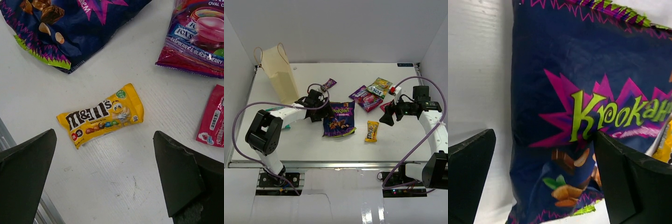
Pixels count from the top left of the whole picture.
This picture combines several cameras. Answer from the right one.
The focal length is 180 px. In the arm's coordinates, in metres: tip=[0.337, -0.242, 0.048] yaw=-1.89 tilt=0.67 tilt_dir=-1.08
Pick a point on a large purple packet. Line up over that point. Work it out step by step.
Large purple packet: at (590, 93)
Going straight down, the gripper lands at: (543, 134)
Offset right in the image ≈ 0.022 m
Offset up in the image ≈ 0.038 m
Image right, in the arm's axes = (cos(yaw), sin(yaw)) = (cos(-1.89), sin(-1.89)) = (-0.314, -0.949)
Image up, in the arm's axes = (-sin(yaw), cos(yaw)) = (0.949, -0.314)
Move = offset right × image right + offset up × image up = 0.022 × (-0.314, -0.949) + 0.038 × (0.949, -0.314) = (0.029, -0.033) m
New position = tip + move = (0.337, -0.242) + (0.029, -0.033) = (0.366, -0.275) m
Distance to move = √(0.029² + (-0.033)²) = 0.044 m
Lined up before moving (within 0.02 m)? 0.044 ≥ 0.02, so no
